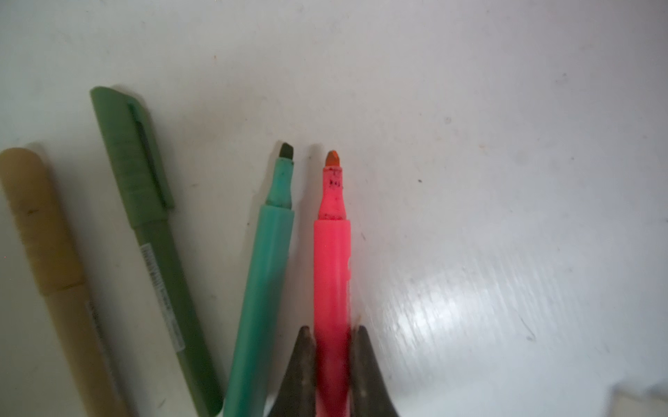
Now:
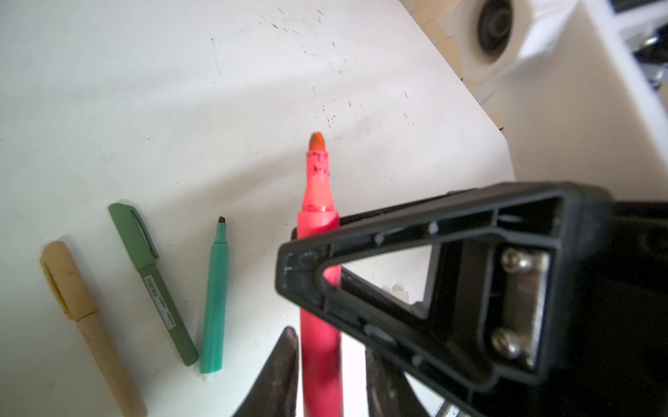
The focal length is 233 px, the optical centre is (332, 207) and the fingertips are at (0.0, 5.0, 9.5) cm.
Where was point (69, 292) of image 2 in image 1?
[29, 246]
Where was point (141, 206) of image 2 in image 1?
[150, 101]
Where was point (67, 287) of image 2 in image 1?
[26, 237]
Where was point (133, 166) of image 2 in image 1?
[143, 12]
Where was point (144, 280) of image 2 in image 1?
[141, 250]
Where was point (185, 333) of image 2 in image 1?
[205, 357]
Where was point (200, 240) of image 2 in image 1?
[247, 184]
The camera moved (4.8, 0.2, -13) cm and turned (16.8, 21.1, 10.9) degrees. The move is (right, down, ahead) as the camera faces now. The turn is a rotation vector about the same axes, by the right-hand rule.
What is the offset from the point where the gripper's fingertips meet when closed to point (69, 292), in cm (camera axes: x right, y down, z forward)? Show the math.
Same point in image 1: (29, 246)
Lens distortion: small
Corrected for the turn = (29, 246) rotated by (-16.8, -21.1, -10.9) degrees = (-634, 626)
Disparity in x = -634 - 69 = -703 px
Pixels from centre = -634 - 332 = -966 px
Depth = (focal length * move right - pixels from centre * move ahead) / disparity = (233 * 4.8 - (-966) * (-13)) / (-703) = (1118.4 - 12558) / (-703) = -11439.6 / (-703) = 16.3 cm
Right of the camera: about -18.5 cm
Down from the camera: about 5.6 cm
Offset = (right, down, depth) - fingertips = (-18.5, 5.6, 16.3) - (0.0, 5.0, 9.5) = (-18.5, 0.6, 6.8) cm
Between the fingers? no
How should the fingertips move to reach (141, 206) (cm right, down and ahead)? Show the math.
Same point in image 1: (150, 101)
Lens distortion: small
Corrected for the turn = (150, 101) rotated by (-16.8, -21.1, -10.9) degrees = (-46, 203)
Disparity in x = -46 - 141 = -187 px
Pixels from centre = -46 - 332 = -378 px
Depth = (focal length * move right - pixels from centre * move ahead) / disparity = (233 * 4.8 - (-378) * (-13)) / (-187) = (1118.4 - 4914) / (-187) = -3795.6 / (-187) = 20.3 cm
Right of the camera = (x - centre x) * depth / focal length = (141 - 332) * 20.3 / 233 = -16.6 cm
Down from the camera = (y - centre y) * depth / focal length = (206 - 207) * 20.3 / 233 = -0.1 cm
Offset = (right, down, depth) - fingertips = (-16.6, -0.1, 20.3) - (0.0, 5.0, 9.5) = (-16.6, -5.1, 10.8) cm
Between the fingers? no
